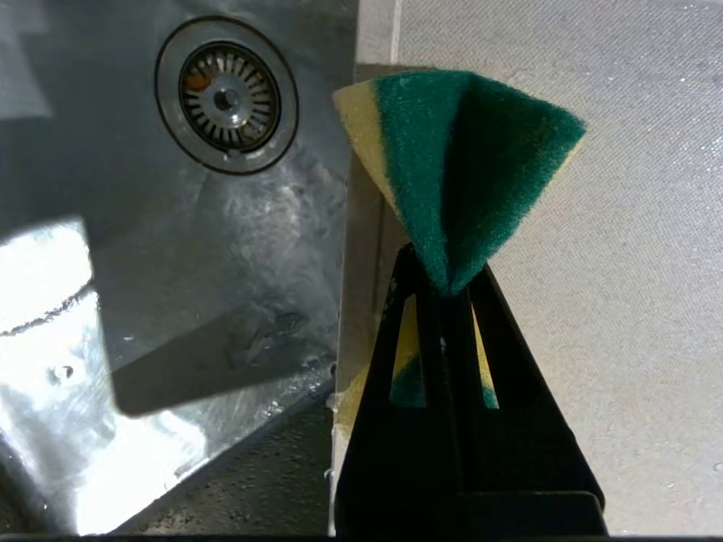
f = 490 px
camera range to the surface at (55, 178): 33 centimetres
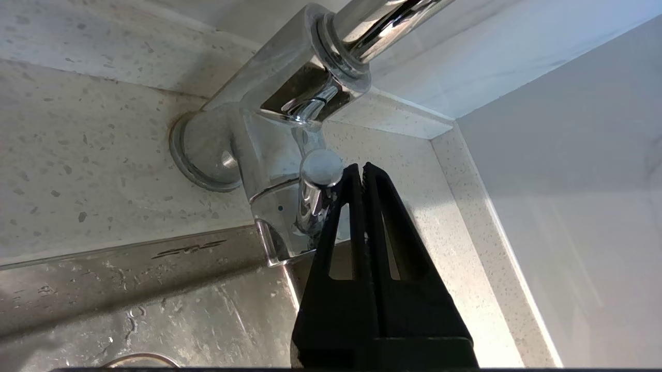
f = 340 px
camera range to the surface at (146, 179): 19 centimetres
